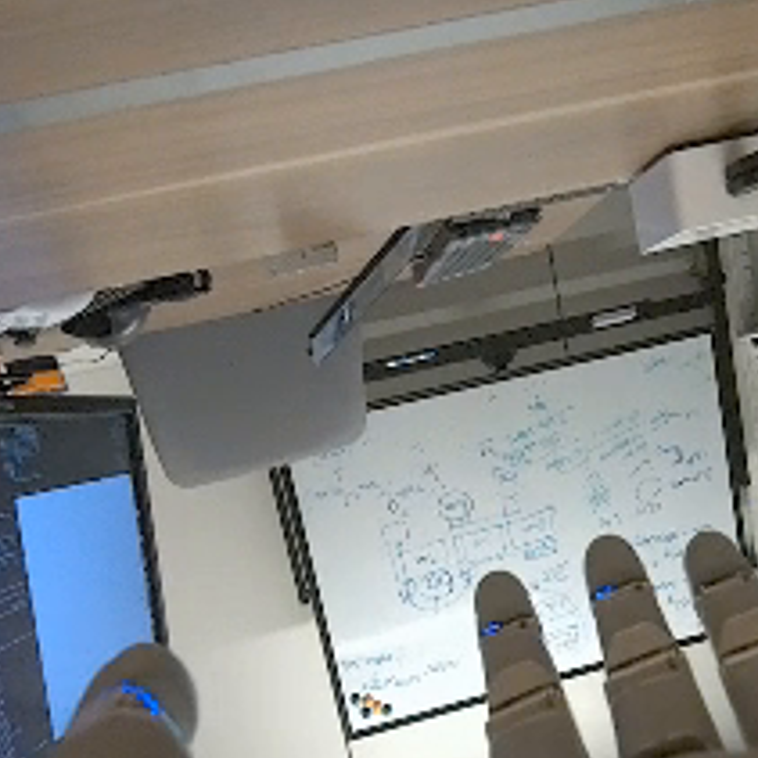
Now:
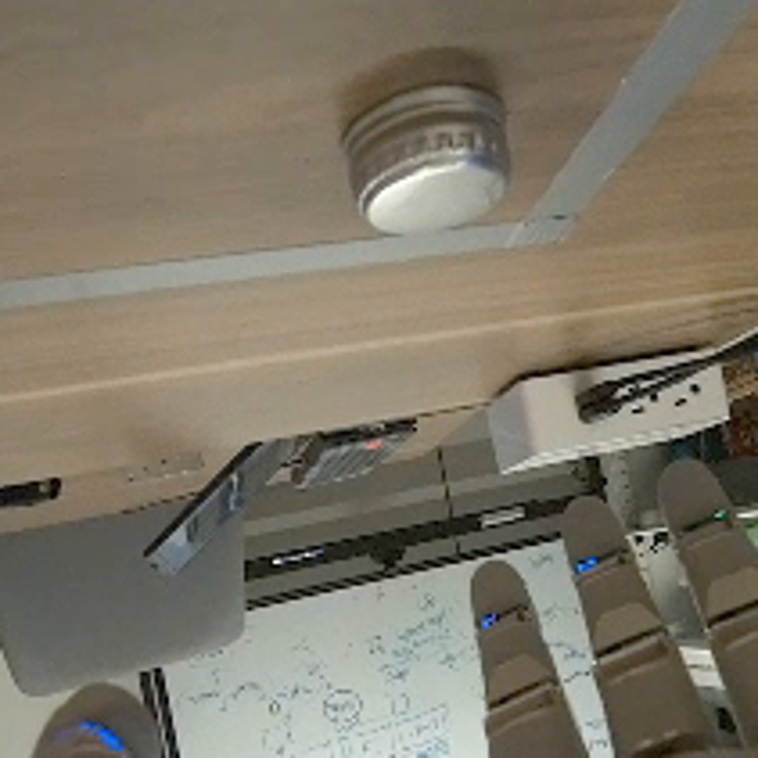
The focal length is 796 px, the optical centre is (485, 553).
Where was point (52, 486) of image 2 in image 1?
[203, 279]
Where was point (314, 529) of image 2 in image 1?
[429, 332]
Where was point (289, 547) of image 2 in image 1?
[405, 350]
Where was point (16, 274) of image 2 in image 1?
[268, 50]
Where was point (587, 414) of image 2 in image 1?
[736, 187]
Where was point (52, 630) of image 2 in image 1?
[194, 427]
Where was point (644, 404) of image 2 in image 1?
out of view
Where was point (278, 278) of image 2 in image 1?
[476, 45]
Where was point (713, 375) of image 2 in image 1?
out of view
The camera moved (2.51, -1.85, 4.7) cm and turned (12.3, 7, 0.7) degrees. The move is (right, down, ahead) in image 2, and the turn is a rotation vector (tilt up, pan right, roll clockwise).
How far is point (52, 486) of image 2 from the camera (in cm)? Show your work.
Match in image 1: (203, 279)
Lens distortion: small, but non-square pixels can throw off triangulation
Depth by eye ≈ 76.1 cm
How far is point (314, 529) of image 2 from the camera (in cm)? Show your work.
Match in image 1: (429, 332)
Lens distortion: small, but non-square pixels can throw off triangulation
Depth by eye ≈ 201.9 cm
